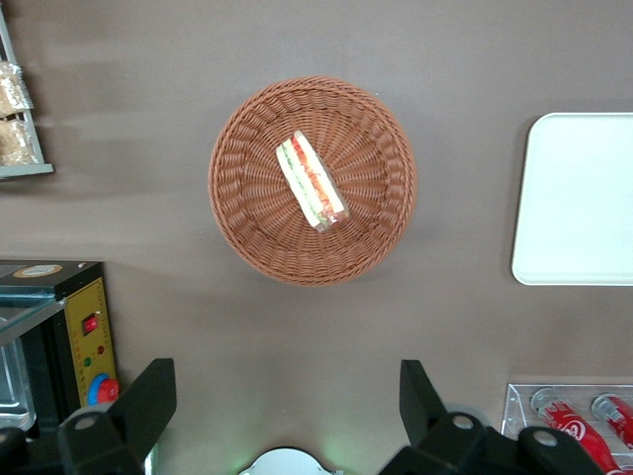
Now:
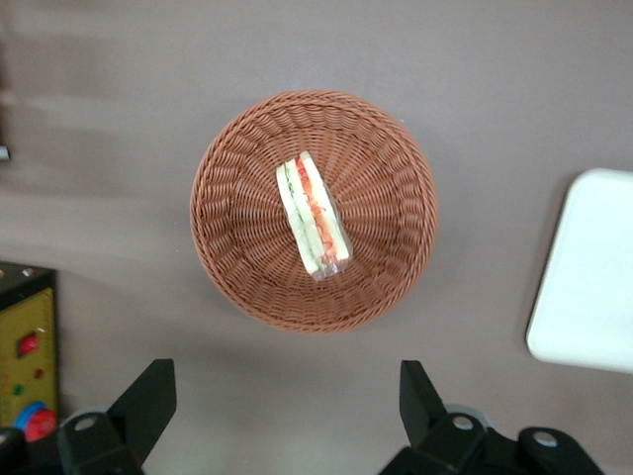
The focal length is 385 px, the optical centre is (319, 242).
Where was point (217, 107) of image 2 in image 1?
[219, 104]
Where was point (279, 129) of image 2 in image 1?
[274, 115]
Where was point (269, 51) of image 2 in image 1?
[257, 51]
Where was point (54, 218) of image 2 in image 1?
[96, 217]
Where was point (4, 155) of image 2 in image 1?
[50, 171]
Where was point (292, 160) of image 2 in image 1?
[288, 140]
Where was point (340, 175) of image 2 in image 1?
[330, 147]
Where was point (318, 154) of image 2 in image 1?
[309, 132]
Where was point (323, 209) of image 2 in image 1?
[318, 174]
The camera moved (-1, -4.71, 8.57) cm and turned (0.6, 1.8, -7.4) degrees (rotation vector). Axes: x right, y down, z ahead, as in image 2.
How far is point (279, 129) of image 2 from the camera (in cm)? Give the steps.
In image 1: (274, 115)
Lens distortion: small
With the camera's turn undone = (274, 115) rotated by (-0.6, -1.8, 7.4) degrees = (278, 114)
Parallax in y = 114 - 129 = -15 px
Pixels from centre = 114 - 242 = -128 px
Depth = (focal length * move down - pixels from centre * move ahead) / parallax = (385 * (-4.71) - (-128) * 8.57) / (-15) = (-1813.35 - (-1096.96)) / (-15) = -716.39 / (-15) = 47.8 cm
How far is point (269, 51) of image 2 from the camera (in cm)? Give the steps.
In image 1: (257, 51)
Lens distortion: small
With the camera's turn undone = (257, 51) rotated by (-0.6, -1.8, 7.4) degrees = (270, 48)
Parallax in y = 48 - 51 = -3 px, too small to triangulate
Depth ≈ 46.4 cm
